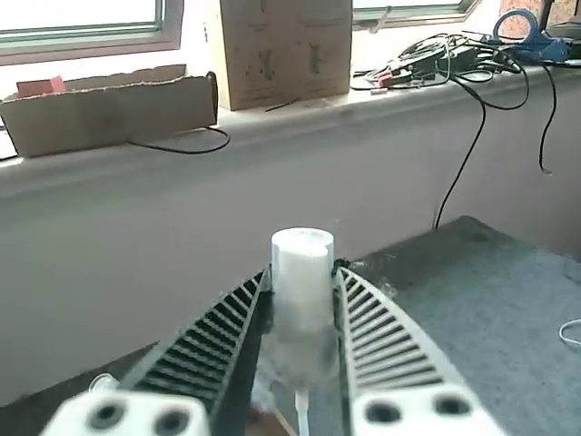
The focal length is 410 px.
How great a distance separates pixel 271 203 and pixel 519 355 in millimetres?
346

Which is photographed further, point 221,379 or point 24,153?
point 24,153

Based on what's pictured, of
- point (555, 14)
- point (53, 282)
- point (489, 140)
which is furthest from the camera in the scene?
point (555, 14)

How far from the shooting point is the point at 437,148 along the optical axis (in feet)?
2.152

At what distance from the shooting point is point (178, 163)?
44.9 cm

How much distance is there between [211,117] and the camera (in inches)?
15.48

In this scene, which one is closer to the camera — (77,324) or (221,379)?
(221,379)

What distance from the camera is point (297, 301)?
0.415ft

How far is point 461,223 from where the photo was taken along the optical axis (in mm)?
777

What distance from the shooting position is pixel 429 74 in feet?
1.938

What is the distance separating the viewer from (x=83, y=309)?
45.6 centimetres

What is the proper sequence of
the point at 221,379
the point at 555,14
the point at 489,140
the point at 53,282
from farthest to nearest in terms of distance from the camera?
the point at 555,14, the point at 489,140, the point at 53,282, the point at 221,379

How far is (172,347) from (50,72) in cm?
79.9

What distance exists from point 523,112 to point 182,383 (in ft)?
2.675

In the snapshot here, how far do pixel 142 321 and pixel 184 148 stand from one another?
22.7 centimetres

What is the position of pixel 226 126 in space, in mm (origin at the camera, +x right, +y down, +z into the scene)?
(-68, -97, 439)

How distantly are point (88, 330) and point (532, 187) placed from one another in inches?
33.39

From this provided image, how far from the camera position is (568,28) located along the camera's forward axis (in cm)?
79.9

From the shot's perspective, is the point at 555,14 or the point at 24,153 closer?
the point at 24,153

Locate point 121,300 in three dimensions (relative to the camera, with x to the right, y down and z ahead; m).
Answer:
(-0.194, 0.095, 0.475)

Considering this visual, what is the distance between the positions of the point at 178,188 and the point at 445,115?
1.386ft

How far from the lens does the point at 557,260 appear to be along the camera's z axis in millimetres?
656

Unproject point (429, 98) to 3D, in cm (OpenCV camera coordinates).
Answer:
(19.4, -16.4, 57.0)
